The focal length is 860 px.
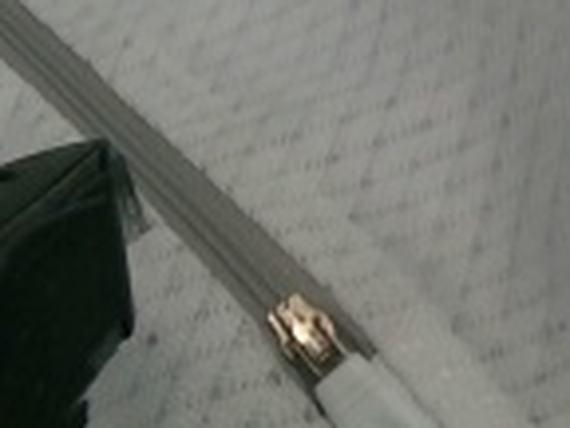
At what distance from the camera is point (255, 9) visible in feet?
0.548

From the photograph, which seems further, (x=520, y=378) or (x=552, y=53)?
(x=552, y=53)

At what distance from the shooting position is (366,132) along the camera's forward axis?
14.2 centimetres

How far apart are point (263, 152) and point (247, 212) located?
0.50 inches

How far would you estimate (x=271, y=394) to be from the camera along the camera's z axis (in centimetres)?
11.7

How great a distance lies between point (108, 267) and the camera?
0.091m

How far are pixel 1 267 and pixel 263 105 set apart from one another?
0.082 m

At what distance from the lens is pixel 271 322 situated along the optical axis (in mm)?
123

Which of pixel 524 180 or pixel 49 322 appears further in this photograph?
pixel 524 180

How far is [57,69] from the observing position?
0.171 m

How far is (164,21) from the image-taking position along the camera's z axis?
171 millimetres

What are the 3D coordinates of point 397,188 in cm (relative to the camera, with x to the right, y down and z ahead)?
(1.8, -0.4, 13.3)

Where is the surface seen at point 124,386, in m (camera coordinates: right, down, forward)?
(-0.020, 0.022, 0.123)

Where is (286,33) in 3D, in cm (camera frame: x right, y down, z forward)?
(0.1, -3.4, 16.2)

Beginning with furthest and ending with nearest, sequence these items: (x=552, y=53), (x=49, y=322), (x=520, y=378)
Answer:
(x=552, y=53) > (x=520, y=378) > (x=49, y=322)

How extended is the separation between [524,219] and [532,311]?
1.5 centimetres

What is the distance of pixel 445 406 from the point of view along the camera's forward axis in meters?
0.111

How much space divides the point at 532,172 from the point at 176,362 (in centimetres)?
5.7

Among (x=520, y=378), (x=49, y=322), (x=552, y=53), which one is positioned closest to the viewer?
(x=49, y=322)

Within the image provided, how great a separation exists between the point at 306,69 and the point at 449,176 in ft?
0.124

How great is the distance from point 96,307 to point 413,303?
4.8 centimetres

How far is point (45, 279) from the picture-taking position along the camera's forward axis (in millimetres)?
81
